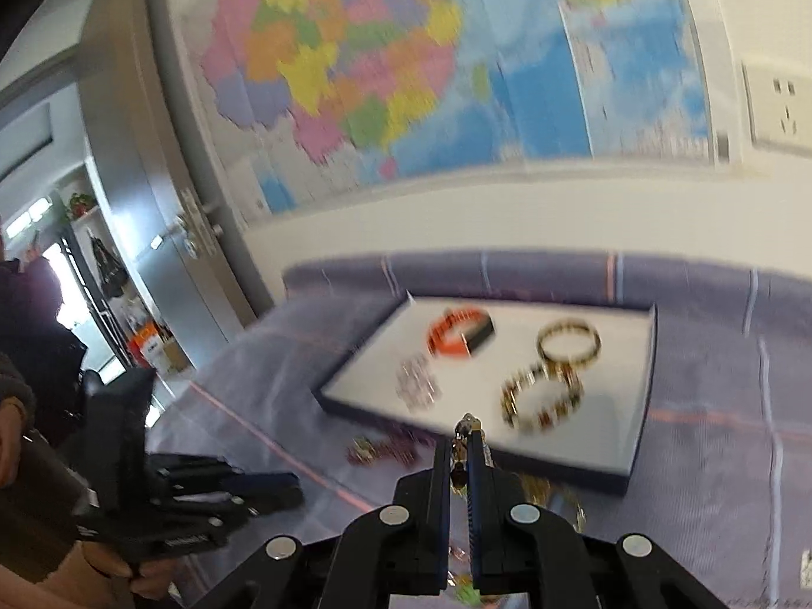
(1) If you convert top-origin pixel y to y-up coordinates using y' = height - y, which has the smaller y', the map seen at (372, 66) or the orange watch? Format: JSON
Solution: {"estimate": "the orange watch"}
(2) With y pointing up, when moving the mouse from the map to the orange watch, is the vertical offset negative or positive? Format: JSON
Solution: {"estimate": "negative"}
